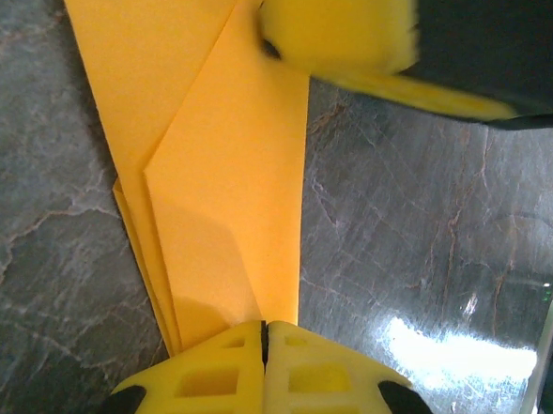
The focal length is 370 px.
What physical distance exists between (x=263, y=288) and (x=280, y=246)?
1.2 cm

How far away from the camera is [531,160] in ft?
0.832

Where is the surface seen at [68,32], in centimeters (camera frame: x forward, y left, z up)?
(6.8, 3.9, 3.3)

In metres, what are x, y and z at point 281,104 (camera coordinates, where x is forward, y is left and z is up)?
(0.101, -0.001, 0.028)

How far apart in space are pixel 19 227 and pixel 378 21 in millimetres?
78

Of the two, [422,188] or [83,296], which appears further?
[422,188]

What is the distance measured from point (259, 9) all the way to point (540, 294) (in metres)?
0.275

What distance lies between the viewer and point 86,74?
0.069 meters

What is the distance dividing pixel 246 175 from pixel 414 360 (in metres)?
0.109

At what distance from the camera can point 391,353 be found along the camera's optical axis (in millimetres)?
138

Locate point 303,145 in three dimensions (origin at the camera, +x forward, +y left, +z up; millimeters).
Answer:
(107, -8, 18)

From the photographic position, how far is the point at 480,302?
19.2cm

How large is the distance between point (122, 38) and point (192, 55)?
1.5 cm

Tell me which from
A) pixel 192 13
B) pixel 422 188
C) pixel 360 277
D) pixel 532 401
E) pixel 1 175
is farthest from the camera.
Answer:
pixel 532 401

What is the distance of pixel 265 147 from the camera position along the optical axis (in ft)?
0.316

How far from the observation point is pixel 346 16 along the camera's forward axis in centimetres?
7.7

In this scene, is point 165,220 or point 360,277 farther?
point 360,277

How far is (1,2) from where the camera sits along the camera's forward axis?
0.202ft

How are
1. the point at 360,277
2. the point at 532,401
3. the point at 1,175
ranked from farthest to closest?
the point at 532,401 → the point at 360,277 → the point at 1,175

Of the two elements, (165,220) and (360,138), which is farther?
(360,138)

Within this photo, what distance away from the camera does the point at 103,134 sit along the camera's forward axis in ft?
0.237

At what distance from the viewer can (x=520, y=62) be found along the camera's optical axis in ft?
0.239

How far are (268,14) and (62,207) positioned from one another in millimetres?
65
